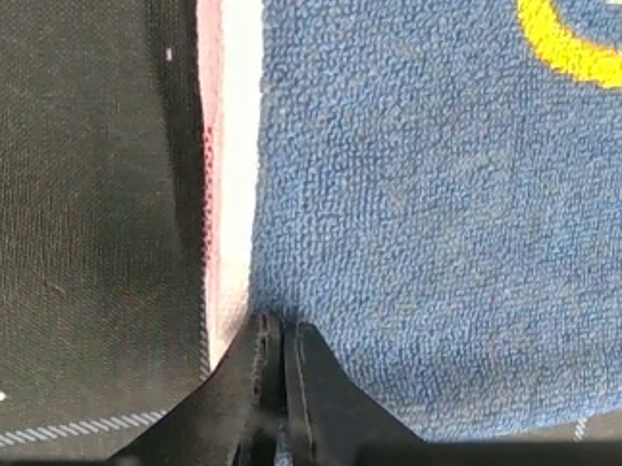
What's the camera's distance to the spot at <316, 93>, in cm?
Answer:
Close to 14.2 centimeters.
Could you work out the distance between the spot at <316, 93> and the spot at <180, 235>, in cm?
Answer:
Somewhere around 3.8 centimeters.
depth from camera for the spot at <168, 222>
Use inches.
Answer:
About 5.7 inches from the camera.
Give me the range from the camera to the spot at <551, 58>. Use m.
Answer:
Around 0.157 meters.
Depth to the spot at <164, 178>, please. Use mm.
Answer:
Looks like 141 millimeters.
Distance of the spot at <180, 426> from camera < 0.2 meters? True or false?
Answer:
True.
